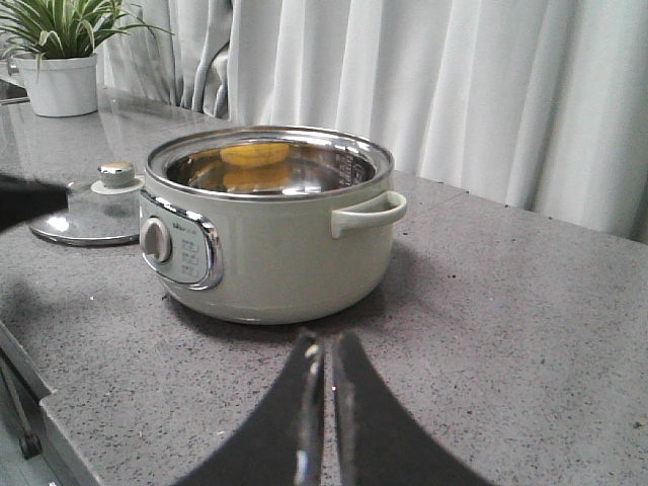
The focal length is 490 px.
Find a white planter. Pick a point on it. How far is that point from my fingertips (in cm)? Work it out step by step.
Where the fingertips would meet: at (330, 367), depth: about 11.7 cm
White planter: at (62, 85), depth: about 113.3 cm
Forward = object depth - fingertip depth = 113.3 - 11.7 = 101.6 cm
Right of the fingertips: about -60.3 cm
Down from the fingertips: about -36.4 cm
Distance = sqrt(forward^2 + right^2 + down^2) = sqrt(101.6^2 + (-60.3)^2 + (-36.4)^2) = 123.6 cm
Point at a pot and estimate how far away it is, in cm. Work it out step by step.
Position in the image: (266, 222)
Edges: (141, 225), (390, 225)
Apparent size = 390 - 141 = 249 px
Actual size: about 21.5 cm
Depth = focal length * actual size / apparent size = 490 * 21.5 / 249 = 42.3 cm
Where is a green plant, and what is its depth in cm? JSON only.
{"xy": [53, 29], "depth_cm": 111.1}
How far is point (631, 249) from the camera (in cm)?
60.6
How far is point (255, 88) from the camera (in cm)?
108.5
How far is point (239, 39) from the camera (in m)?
1.02
